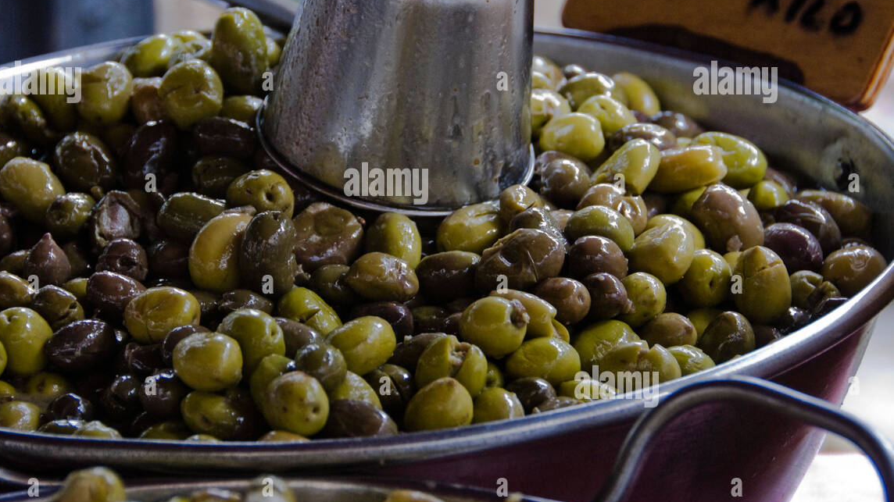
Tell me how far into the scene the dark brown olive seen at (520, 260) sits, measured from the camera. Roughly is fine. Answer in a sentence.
Along the camera's viewing axis, the dark brown olive seen at (520, 260) is 0.47 m out.
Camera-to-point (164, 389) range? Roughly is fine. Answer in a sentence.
In camera coordinates, point (164, 389) has a depth of 0.43 m.
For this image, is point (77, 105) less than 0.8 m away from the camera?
yep
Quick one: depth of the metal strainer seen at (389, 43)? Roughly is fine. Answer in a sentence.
From where the picture was taken, the metal strainer seen at (389, 43) is about 0.49 m away.
